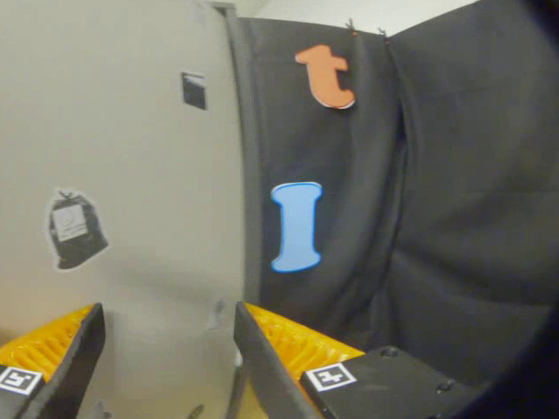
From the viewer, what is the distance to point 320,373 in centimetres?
8.0

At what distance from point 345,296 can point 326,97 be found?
0.843m

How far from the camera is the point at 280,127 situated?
3.015 ft

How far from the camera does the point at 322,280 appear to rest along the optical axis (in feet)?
3.327

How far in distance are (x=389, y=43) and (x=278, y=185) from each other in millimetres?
965

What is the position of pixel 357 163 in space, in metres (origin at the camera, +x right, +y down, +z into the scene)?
(0.299, -0.184, 1.021)

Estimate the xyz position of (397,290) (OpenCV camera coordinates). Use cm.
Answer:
(50.6, 36.5, 105.4)

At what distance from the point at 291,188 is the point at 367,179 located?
1.021ft

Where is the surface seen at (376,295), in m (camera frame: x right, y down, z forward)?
(0.432, 0.400, 1.106)

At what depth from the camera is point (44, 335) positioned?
0.260ft

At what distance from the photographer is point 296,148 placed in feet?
3.089

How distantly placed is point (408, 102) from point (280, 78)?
0.585 m

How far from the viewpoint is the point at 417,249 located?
3.390 feet

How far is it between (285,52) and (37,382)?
3.711 ft

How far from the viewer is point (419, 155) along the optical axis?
105.3 cm

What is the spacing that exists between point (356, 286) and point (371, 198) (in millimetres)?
382

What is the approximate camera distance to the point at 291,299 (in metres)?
0.986

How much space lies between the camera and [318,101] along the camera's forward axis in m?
0.960
